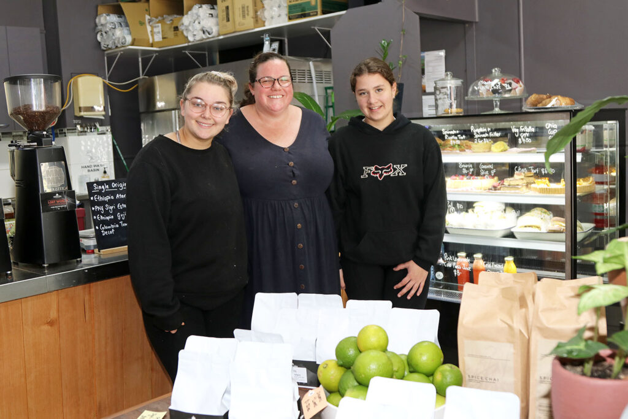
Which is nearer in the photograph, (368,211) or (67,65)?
(368,211)

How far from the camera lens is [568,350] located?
3.06ft

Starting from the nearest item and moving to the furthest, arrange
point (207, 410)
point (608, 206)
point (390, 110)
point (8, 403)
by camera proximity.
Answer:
1. point (207, 410)
2. point (8, 403)
3. point (390, 110)
4. point (608, 206)

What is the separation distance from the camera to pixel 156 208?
1.93 m

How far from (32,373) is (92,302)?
1.13 feet

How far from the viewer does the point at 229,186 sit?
2160 mm

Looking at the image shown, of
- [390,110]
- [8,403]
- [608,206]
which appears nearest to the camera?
[8,403]

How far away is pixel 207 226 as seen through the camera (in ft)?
6.77

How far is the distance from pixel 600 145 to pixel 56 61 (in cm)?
509

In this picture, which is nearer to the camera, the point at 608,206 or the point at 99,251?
the point at 99,251

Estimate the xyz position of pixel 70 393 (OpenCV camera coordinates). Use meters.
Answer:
(-0.97, 0.73, 2.39)

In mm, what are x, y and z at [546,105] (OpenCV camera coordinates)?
(1243, -554, 3211)

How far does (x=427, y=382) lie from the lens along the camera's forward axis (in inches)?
49.4

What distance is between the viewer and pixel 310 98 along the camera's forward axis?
410cm

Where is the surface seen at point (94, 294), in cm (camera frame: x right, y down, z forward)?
(-90, 35, 246)

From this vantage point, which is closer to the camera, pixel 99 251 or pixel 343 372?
pixel 343 372

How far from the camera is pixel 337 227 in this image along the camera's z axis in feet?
8.89

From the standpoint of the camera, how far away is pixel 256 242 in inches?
94.1

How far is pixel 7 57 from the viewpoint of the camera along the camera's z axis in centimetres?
504

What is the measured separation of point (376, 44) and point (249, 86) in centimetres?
174

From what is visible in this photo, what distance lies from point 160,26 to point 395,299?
4.32 m

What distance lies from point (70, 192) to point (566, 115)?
7.62 ft

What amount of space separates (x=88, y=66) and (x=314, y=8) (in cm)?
285
